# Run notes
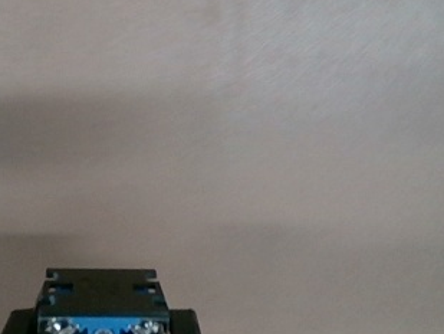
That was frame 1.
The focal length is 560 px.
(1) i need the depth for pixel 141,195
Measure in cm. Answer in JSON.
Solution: {"value_cm": 22.4}
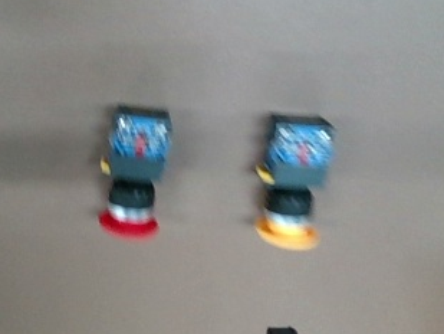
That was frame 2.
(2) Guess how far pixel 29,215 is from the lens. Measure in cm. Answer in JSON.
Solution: {"value_cm": 35.8}
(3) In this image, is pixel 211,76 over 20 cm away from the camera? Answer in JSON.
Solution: {"value": true}
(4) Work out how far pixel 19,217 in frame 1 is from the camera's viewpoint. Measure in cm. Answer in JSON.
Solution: {"value_cm": 21.8}
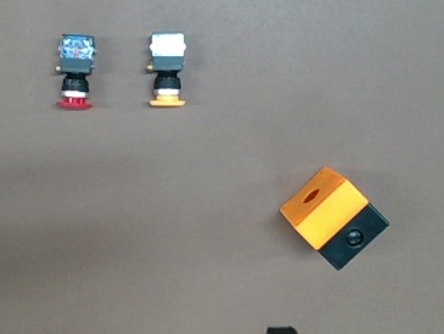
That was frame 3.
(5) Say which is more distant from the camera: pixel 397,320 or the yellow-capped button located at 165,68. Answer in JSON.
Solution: {"value": "pixel 397,320"}
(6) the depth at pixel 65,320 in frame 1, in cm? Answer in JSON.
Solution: {"value_cm": 13.0}
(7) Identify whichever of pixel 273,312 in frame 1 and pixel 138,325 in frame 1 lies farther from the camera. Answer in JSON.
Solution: {"value": "pixel 273,312 in frame 1"}
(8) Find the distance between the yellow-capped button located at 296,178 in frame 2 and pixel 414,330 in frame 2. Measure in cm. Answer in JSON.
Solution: {"value_cm": 16.7}
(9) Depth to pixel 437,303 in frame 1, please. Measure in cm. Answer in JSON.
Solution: {"value_cm": 24.9}
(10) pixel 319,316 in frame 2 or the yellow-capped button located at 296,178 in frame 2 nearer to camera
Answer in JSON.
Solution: {"value": "yellow-capped button located at 296,178 in frame 2"}
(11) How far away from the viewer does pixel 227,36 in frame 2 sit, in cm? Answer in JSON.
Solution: {"value_cm": 33.0}
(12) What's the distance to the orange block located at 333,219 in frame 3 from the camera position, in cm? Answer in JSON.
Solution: {"value_cm": 57.9}
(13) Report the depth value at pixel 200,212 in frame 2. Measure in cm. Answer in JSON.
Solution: {"value_cm": 37.1}
